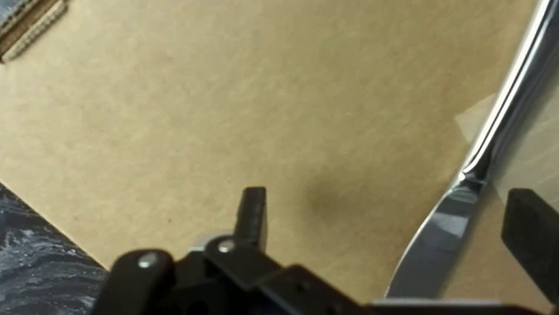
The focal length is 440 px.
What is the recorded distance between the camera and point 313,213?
17.8cm

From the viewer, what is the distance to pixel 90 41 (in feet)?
0.496

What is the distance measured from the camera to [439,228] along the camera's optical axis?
0.176 meters

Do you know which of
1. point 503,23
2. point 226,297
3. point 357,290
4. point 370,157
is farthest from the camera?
point 357,290

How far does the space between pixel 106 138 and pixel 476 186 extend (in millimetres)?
140

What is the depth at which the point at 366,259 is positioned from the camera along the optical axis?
18.7 centimetres

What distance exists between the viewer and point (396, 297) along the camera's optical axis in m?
0.194

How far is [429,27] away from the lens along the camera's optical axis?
0.143 metres

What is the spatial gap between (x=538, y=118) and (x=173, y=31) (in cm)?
13.2

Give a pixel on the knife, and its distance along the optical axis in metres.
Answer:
(533, 59), 0.144 metres

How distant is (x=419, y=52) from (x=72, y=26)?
115mm

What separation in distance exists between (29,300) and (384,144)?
278mm

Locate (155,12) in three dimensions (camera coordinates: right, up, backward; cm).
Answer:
(-4.0, 4.7, -14.6)

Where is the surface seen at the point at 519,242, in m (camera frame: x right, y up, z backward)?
(0.082, -0.029, -0.146)

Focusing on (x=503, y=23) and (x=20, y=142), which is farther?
(x=20, y=142)

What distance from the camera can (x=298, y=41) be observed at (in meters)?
0.147

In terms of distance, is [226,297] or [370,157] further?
[370,157]

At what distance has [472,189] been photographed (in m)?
0.168
